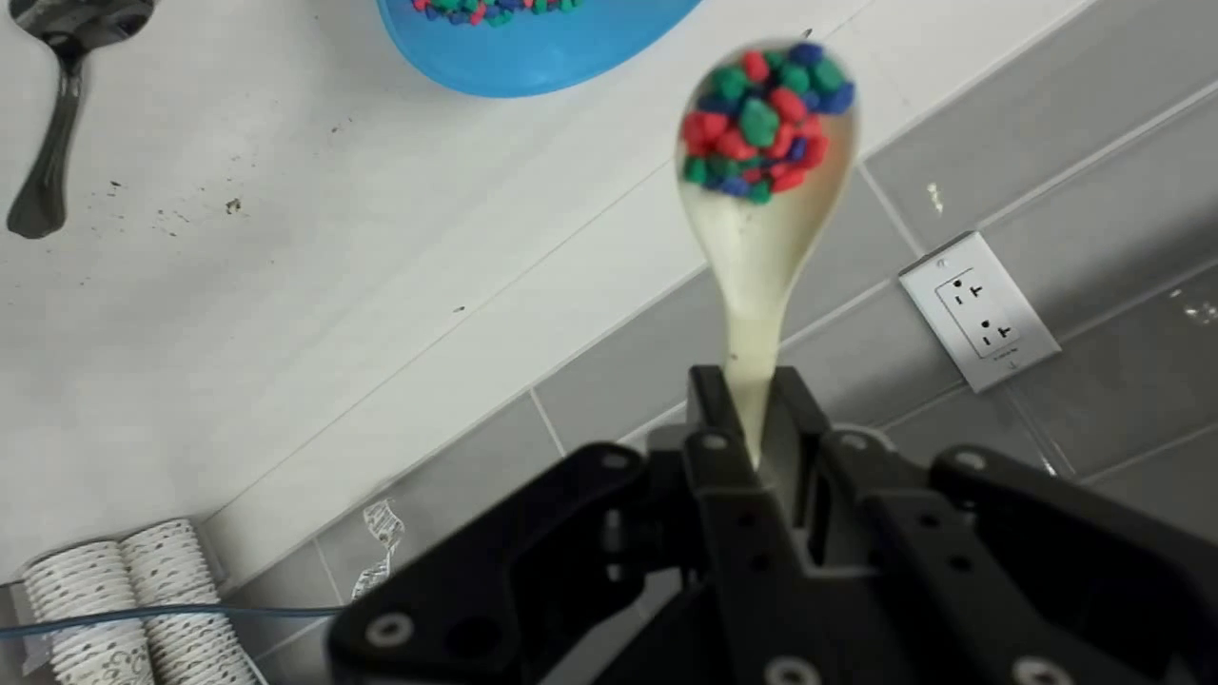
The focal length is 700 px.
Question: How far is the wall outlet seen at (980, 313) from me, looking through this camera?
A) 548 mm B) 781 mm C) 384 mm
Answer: A

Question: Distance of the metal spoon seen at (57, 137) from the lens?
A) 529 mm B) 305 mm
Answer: B

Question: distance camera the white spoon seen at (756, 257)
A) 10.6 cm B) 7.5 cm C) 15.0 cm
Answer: C

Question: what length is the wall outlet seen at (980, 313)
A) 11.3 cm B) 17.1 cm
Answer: A

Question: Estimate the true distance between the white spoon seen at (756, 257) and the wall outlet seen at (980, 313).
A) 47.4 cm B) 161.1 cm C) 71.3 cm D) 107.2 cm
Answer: A

